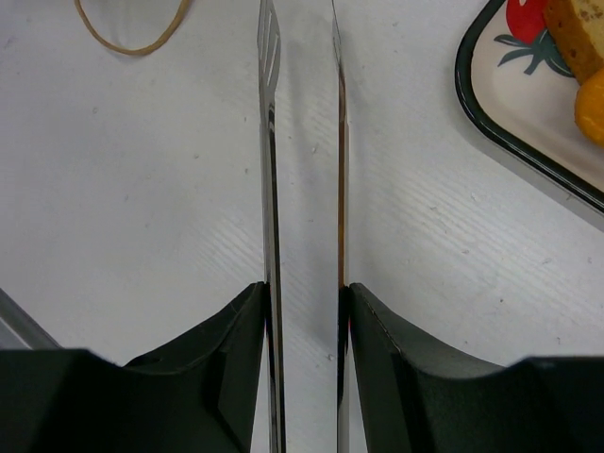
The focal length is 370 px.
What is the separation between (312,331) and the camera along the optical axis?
221mm

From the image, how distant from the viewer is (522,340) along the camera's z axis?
0.20m

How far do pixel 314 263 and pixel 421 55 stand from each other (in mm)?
137

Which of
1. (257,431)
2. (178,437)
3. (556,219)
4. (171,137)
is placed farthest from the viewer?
(171,137)

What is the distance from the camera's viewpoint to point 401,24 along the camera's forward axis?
218 mm

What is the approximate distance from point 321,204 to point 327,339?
0.08 metres

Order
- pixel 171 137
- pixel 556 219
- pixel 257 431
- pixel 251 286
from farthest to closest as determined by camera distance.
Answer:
1. pixel 171 137
2. pixel 257 431
3. pixel 556 219
4. pixel 251 286

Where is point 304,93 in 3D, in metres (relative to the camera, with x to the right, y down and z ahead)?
(-0.003, -0.085, 0.228)

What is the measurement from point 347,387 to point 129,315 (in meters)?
0.15

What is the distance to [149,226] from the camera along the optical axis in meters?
0.25

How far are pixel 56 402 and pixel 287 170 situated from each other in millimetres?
204

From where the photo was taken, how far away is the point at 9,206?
0.883 ft

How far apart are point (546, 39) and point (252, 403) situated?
232 mm

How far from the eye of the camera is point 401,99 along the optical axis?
0.711ft

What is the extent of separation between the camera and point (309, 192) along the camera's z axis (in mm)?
225

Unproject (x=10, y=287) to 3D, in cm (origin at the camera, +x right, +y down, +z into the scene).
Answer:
(-21.7, 4.0, 26.6)

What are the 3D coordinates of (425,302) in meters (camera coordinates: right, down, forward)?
(0.065, 0.040, 0.209)

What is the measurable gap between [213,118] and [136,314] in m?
0.14

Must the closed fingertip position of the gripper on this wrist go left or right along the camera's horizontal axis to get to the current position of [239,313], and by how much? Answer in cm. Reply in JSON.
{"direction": "left", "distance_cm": 1.9}

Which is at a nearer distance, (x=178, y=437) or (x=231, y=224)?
(x=178, y=437)

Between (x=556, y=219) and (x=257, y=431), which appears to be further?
(x=257, y=431)

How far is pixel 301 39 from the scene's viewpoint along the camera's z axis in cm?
23.0

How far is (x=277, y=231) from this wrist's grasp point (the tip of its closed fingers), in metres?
0.08

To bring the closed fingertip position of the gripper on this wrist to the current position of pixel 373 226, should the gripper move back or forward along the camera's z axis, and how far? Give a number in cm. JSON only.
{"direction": "forward", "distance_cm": 6.7}

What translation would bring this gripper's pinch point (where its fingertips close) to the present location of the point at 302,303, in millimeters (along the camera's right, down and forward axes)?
(-3, 25, 74)

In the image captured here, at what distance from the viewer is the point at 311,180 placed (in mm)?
225

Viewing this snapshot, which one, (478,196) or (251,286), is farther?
(478,196)
